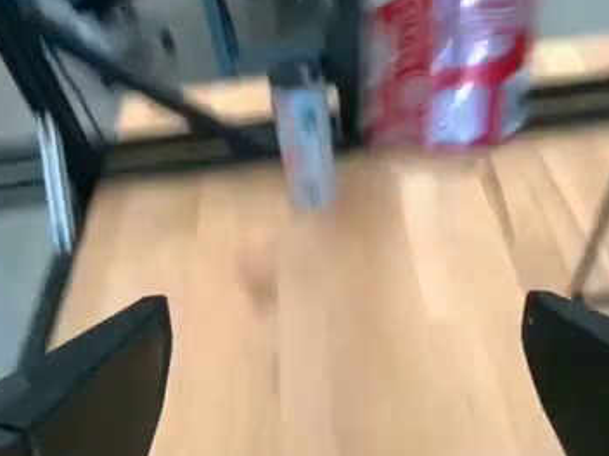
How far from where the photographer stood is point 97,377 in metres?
0.073

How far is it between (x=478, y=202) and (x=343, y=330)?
0.720ft

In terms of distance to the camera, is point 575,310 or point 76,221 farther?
point 76,221

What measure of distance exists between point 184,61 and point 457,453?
211.1cm

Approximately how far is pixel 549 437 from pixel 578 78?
48.6cm

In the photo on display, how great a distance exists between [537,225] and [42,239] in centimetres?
56.8

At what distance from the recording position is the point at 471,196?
63.7 centimetres

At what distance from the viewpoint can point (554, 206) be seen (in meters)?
0.613

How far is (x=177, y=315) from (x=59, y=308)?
13.5 centimetres

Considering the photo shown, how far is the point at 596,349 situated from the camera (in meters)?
0.085

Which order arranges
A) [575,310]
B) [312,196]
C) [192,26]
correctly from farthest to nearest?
1. [192,26]
2. [312,196]
3. [575,310]

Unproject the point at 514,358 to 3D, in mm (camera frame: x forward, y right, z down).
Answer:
(496, 184, 115)

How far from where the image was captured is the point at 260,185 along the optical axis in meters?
0.687

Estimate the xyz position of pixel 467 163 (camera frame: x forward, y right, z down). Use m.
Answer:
(0.672, 0.193, -0.077)

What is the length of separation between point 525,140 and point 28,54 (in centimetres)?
57.0

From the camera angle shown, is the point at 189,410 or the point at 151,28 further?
the point at 151,28

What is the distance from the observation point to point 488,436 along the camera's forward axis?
45.3cm

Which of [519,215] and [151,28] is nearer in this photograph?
[519,215]

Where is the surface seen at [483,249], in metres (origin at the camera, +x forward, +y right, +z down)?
(0.583, 0.184, 0.023)

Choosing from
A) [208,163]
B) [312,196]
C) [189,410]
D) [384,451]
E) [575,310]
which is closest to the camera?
[575,310]

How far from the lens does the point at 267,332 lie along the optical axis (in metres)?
0.543

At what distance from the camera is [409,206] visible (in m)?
0.637

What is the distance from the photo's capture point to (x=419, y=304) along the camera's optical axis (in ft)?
1.787
